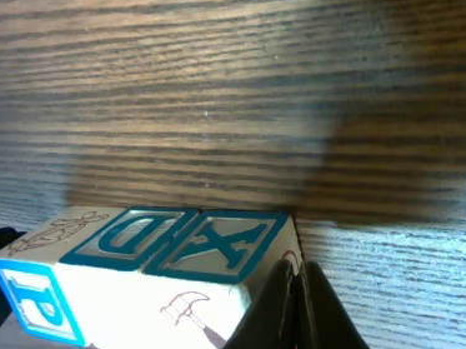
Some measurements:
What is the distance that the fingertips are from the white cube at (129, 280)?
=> roughly 4.0 cm
